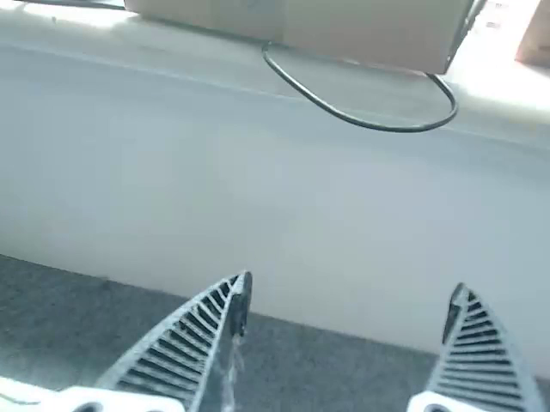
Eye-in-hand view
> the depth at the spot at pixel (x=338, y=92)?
Roughly 7.9 inches from the viewpoint.
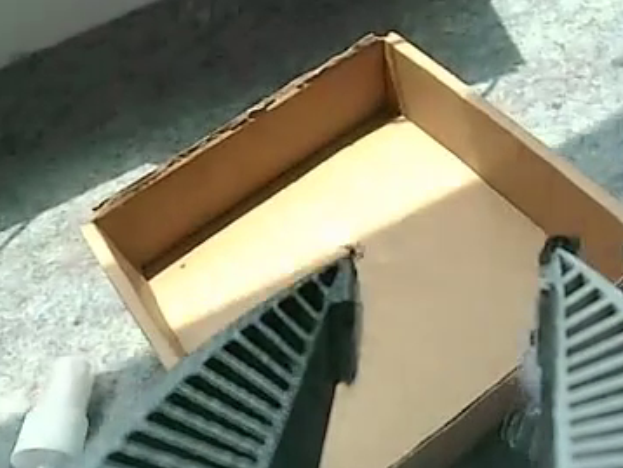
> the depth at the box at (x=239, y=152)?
Roughly 13.3 inches from the viewpoint.
